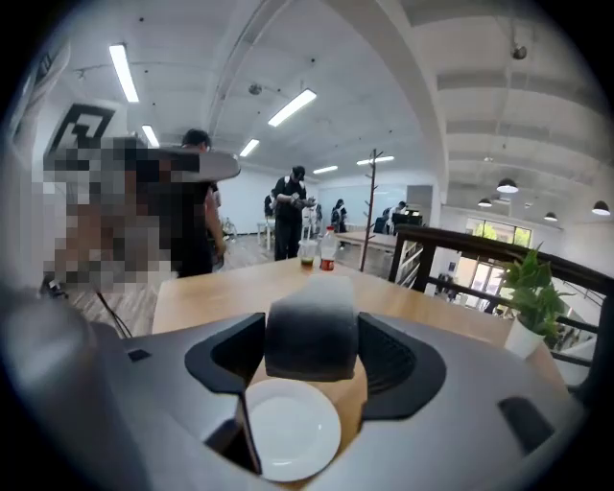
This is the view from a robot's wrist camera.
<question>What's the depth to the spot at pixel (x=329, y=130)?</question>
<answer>It's about 154.2 inches away.</answer>
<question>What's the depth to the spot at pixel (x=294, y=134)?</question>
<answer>It's about 167.9 inches away.</answer>
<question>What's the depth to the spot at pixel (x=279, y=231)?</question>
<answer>It's about 87.2 inches away.</answer>
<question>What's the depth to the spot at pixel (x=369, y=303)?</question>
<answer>It's about 17.5 inches away.</answer>
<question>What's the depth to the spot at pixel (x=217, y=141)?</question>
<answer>It's about 161.5 inches away.</answer>
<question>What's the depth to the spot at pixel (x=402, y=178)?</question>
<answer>It's about 181.7 inches away.</answer>
